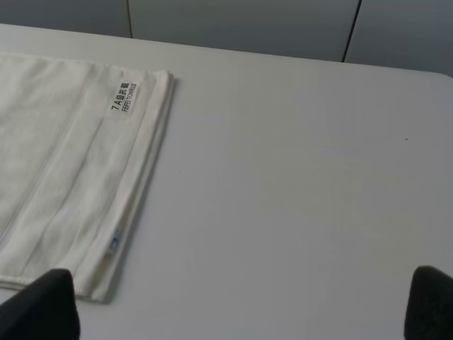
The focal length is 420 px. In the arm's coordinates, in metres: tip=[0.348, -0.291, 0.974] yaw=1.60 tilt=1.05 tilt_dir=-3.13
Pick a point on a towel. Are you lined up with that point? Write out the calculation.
Towel: at (64, 163)
Going straight down, the gripper lands: below the image
Error right in the image ~ -0.180 m
Error up in the image ~ 0.256 m
Image right, in the arm's axes = (cos(yaw), sin(yaw)) = (cos(1.60), sin(1.60)) = (-0.029, 1.000)
Image up, in the arm's axes = (-sin(yaw), cos(yaw)) = (-1.000, -0.029)
Move = error right * image right + error up * image up = -0.180 * (-0.029, 1.000) + 0.256 * (-1.000, -0.029) = (-0.251, -0.187) m
Goal = tip + move = (0.348, -0.291) + (-0.251, -0.187) = (0.097, -0.478) m
Distance to move = sqrt((-0.251)**2 + (-0.187)**2) = 0.313 m
Lined up (within 0.02 m)? 0.313 >= 0.02, so no
